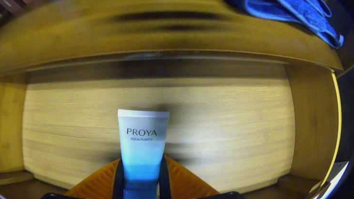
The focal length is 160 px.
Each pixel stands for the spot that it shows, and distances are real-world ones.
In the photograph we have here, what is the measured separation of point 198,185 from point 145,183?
49 mm

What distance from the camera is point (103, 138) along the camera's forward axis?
0.148 m

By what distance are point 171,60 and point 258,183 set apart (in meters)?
0.200

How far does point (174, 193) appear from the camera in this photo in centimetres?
7.7

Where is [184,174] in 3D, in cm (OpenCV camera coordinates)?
(0.8, 6.2, 10.2)

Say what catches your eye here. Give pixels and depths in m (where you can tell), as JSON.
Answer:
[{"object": "white-to-blue cosmetic tube", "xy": [143, 150], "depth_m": 0.108}, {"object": "wooden countertop", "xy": [140, 26]}, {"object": "open wooden drawer", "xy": [217, 136], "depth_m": 0.155}]

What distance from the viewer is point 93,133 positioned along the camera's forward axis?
0.486 feet

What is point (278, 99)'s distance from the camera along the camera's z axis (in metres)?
0.165

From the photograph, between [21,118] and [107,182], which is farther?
[21,118]

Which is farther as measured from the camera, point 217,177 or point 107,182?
point 217,177

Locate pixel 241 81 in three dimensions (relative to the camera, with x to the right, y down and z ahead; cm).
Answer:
(7.4, -2.2, 16.6)

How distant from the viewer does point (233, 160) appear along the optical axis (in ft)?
0.495

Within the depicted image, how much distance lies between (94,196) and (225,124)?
137mm

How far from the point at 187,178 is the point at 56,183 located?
6.92 inches

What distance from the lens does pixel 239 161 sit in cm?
15.1

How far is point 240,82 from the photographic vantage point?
16.6 cm

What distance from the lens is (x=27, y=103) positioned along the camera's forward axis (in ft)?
0.484
